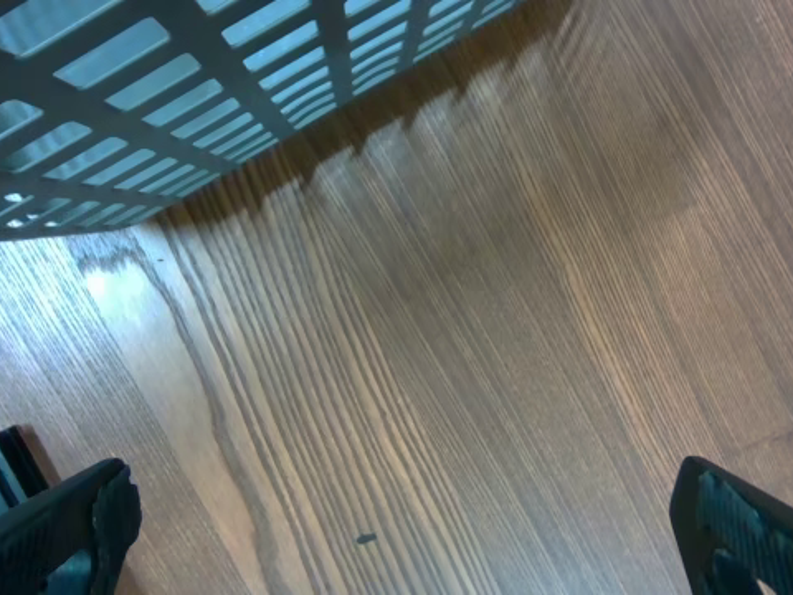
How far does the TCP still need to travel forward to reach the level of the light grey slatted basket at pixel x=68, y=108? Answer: 7.3cm
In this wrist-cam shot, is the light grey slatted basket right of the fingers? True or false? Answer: False
